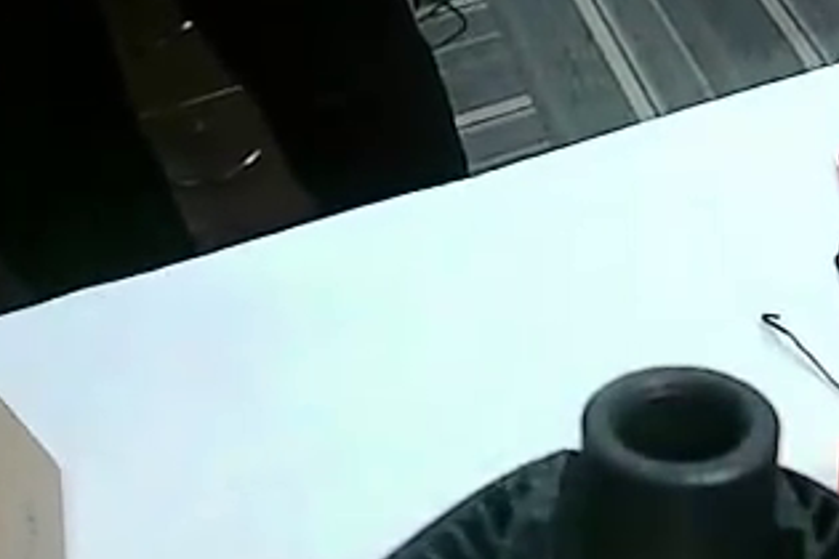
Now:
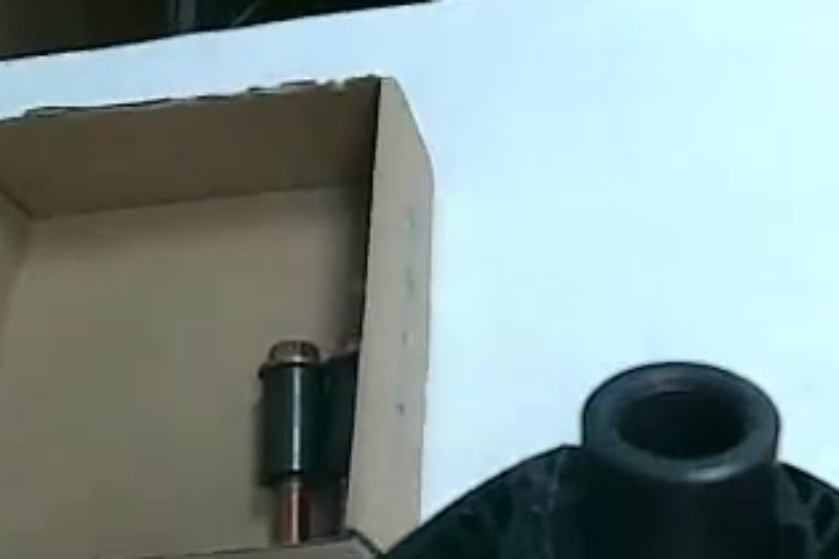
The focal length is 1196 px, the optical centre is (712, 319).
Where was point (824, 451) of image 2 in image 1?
out of view
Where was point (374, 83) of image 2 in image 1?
out of view
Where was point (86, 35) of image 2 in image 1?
out of view
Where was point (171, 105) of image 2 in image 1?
out of view
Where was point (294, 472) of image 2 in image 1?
out of view
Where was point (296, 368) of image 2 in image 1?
out of view
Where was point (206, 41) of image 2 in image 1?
out of view
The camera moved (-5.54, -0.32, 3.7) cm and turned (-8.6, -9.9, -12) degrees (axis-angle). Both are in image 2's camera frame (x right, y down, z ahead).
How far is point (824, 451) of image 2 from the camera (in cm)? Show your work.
Same point in image 1: out of view, so can't triangulate
Depth ≈ 35.6 cm
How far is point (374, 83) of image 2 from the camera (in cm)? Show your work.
Same point in image 1: out of view, so can't triangulate
Depth ≈ 37.7 cm
